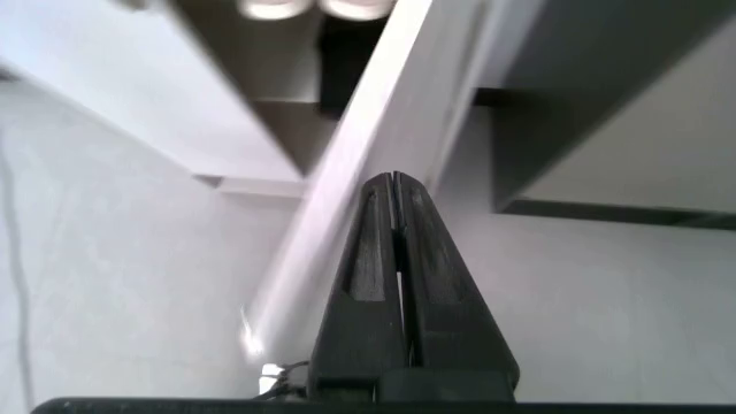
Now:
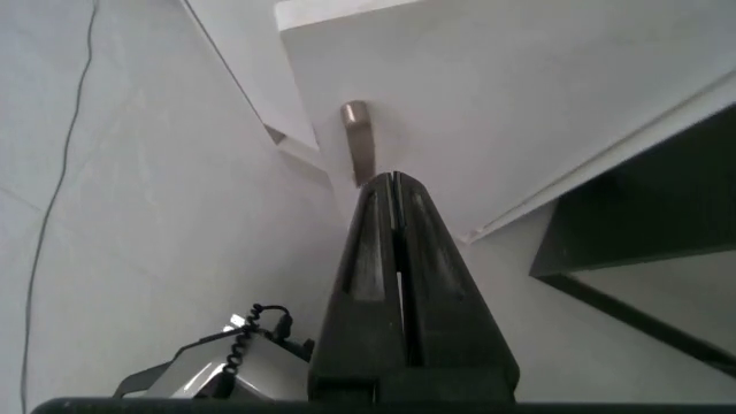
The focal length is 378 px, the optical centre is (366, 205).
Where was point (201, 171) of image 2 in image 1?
[156, 243]
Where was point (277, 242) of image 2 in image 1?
[252, 278]
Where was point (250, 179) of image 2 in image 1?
[204, 232]
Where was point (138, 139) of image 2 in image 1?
[84, 237]
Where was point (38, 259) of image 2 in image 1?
[31, 390]
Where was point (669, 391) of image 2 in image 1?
[658, 265]
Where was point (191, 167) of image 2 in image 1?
[144, 242]
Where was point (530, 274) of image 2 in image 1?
[495, 210]
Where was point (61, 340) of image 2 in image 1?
out of view
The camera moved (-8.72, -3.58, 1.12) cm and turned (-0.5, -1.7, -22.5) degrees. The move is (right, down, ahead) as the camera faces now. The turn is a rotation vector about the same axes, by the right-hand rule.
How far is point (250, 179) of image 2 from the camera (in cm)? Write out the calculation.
In image 1: (204, 232)
Lens distortion: small
With the camera's turn undone = (204, 232) rotated by (0.5, 1.7, 22.5) degrees = (219, 167)
Disparity in x = 219 - 250 = -31 px
Pixels from centre = 219 - 366 = -147 px
Depth = (focal length · move right - pixels from centre · move ahead) / disparity = (378 · (-8.72) - (-147) · 1.12) / (-31) = (-3296.16 - (-164.64)) / (-31) = -3131.52 / (-31) = 101.0 cm
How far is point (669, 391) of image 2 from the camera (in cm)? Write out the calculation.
In image 1: (658, 265)
Lens distortion: small
With the camera's turn undone = (658, 265) rotated by (0.5, 1.7, 22.5) degrees = (629, 374)
Disparity in x = 629 - 669 = -40 px
Pixels from centre = 629 - 366 = 263 px
Depth = (focal length · move right - pixels from centre · move ahead) / disparity = (378 · (-8.72) - 263 · 1.12) / (-40) = (-3296.16 - 294.56) / (-40) = -3590.72 / (-40) = 89.8 cm
